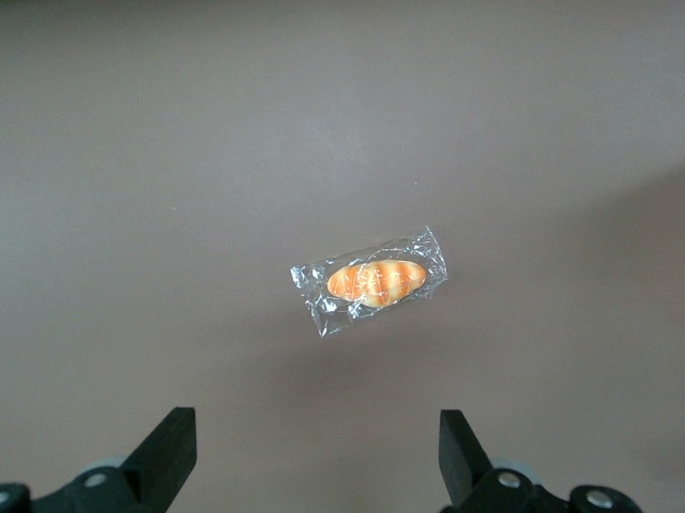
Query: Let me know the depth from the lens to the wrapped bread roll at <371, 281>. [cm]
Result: 55.4 centimetres from the camera.
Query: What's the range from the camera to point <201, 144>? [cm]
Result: About 55.3 centimetres.
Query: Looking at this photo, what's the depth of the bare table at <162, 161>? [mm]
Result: I'd estimate 555 millimetres.
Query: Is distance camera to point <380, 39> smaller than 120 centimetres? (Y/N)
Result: Y
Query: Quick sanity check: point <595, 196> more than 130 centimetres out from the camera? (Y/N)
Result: N
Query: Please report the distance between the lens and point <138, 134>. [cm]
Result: Depth: 54.9 centimetres.
